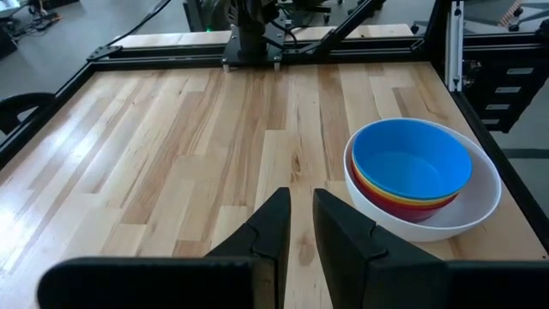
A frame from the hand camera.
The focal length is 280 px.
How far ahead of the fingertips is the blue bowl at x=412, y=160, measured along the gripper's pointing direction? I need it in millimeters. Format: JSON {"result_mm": 232}
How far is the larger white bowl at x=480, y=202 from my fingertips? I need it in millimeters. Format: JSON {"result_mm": 271}
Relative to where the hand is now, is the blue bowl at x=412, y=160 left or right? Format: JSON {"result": "right"}
